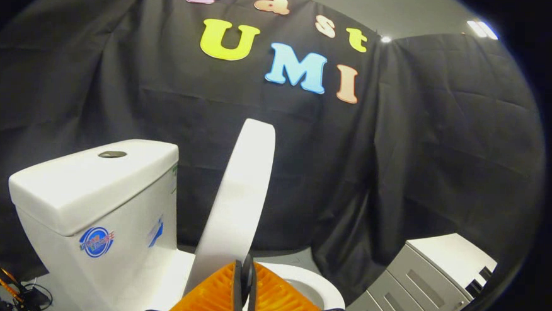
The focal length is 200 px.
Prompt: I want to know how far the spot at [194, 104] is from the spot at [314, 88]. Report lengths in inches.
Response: 13.9 inches

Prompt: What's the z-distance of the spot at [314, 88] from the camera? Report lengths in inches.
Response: 23.1 inches

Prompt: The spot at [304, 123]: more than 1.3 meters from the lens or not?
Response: no

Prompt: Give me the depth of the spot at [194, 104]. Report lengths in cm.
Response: 48.2 centimeters

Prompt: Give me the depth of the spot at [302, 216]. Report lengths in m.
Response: 0.711 meters

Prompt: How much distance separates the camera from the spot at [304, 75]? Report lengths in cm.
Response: 57.1 centimeters

